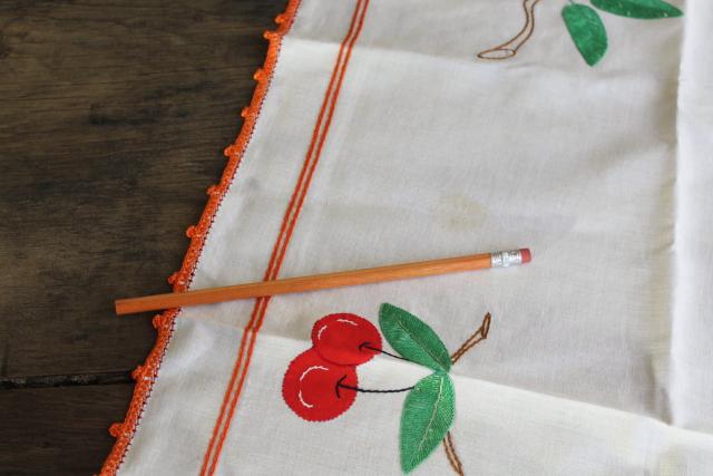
Q: What's the physical length of the embroidered black cherry stem line at <365, 389> in m?
A: Best guess, 0.033 m.
Q: What distance is the brown embroidered stem at <472, 339> from the camera at in m?
A: Approximately 0.508 m.
Q: How long is it, the wooden pencil at <322, 282> in m?
A: I make the wooden pencil at <322, 282> about 0.190 m.
Q: I'd like to know the width of the green leaf applique at <412, 338>. In m, please.
A: The green leaf applique at <412, 338>: about 0.018 m.
Q: how long the green leaf applique at <412, 338> is in m?
A: Best guess, 0.041 m.
Q: the brown embroidered stem at <472, 339> how wide
In m, please.
A: Around 0.004 m, I'd say.
Q: Determine the physical width of the wooden pencil at <322, 282>. In m, please.
A: It's about 0.006 m across.
Q: How wide does the hand have to open to take the red cherry applique at <318, 387> in m?
A: That'd be about 0.032 m.
